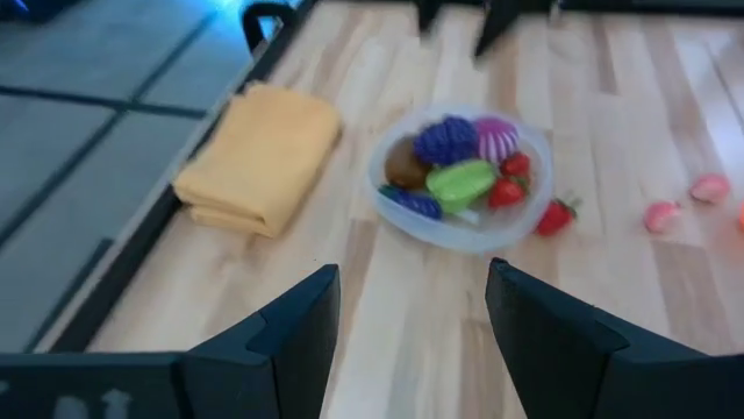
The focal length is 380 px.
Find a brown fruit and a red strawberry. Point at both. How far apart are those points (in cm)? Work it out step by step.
Brown fruit: pixel (407, 170), depth ≈ 37.6 cm
Red strawberry: pixel (507, 193), depth ≈ 37.0 cm
Difference in the image plane ≈ 10.1 cm
Depth difference = 37.6 - 37.0 = 0.6 cm
Straight-line distance = √(difference in the image plane² + depth difference²) = √(10.1² + 0.6²) = 10.1 cm
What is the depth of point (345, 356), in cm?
31.6
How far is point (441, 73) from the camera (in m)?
0.542
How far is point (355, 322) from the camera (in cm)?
33.4
